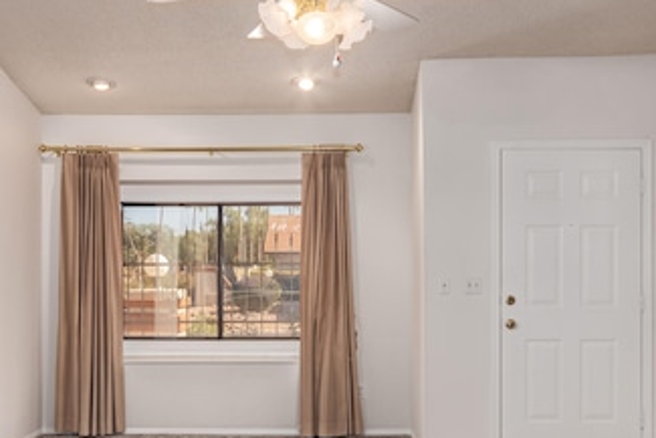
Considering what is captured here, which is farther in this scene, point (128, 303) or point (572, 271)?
point (128, 303)

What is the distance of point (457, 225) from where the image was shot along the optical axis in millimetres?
5277

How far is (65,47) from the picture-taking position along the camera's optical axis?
5.18m

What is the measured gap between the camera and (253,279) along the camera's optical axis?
642 cm

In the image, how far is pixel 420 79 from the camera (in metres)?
5.41

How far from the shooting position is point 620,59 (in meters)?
5.37

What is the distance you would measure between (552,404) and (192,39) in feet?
10.4

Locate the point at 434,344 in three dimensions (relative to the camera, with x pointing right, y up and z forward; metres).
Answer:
(0.67, -0.79, 5.23)

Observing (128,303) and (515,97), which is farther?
(128,303)

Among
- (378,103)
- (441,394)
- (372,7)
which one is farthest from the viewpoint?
(378,103)

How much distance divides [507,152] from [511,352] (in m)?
1.26

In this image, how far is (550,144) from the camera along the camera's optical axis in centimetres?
532

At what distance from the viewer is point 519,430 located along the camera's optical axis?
17.1 ft

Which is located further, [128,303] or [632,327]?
[128,303]

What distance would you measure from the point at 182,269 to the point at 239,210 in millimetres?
630

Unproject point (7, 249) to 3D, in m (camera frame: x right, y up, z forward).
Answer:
(-2.12, -0.20, 5.44)

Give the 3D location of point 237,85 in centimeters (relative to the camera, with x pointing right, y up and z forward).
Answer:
(-63, 91, 580)

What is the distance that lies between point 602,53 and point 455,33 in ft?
3.28

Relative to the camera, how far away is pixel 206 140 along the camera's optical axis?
634 cm

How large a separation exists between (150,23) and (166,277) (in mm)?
2214

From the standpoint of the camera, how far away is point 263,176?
6341 millimetres

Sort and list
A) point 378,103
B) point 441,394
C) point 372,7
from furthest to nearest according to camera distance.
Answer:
1. point 378,103
2. point 441,394
3. point 372,7

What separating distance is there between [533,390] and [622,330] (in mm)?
671
